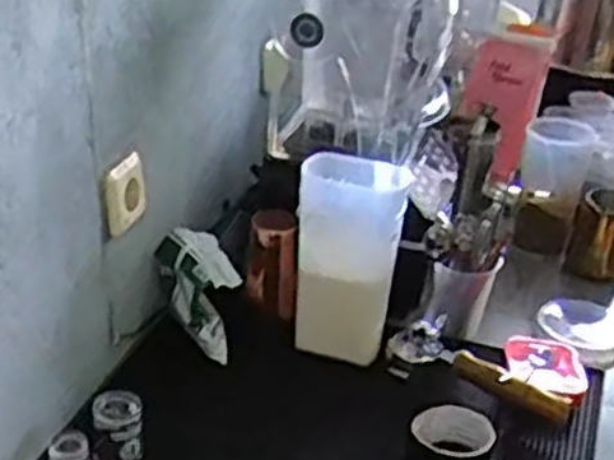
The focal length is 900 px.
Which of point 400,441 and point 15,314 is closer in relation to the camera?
point 15,314

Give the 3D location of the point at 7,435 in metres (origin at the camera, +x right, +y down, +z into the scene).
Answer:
(-0.292, 0.199, 0.843)

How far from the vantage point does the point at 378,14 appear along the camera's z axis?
107.7 centimetres

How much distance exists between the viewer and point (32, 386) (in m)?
0.878

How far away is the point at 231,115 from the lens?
123.8 cm

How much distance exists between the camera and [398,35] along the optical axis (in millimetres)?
1090

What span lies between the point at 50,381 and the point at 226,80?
49.2cm

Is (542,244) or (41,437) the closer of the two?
(41,437)

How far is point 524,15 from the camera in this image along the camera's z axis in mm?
1928

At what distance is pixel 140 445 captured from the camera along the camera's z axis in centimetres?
89.7

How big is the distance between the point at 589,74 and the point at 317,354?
0.928 metres

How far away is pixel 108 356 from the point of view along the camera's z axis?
1007 millimetres

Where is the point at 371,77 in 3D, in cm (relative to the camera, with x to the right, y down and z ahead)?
(7.6, -18.2, 110.0)

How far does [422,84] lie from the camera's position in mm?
1147

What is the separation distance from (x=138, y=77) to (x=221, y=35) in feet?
0.713

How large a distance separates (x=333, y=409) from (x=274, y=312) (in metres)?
0.165

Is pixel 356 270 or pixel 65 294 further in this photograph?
pixel 356 270

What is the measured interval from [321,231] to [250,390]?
20.0 cm

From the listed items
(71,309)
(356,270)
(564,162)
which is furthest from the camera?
(564,162)

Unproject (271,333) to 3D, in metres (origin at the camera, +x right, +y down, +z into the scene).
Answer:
(-0.043, 0.127, 1.095)

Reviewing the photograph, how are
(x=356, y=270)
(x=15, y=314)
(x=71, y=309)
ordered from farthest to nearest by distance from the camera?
(x=356, y=270) → (x=71, y=309) → (x=15, y=314)

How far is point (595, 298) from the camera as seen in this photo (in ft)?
4.165

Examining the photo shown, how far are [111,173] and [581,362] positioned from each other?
24.39 inches
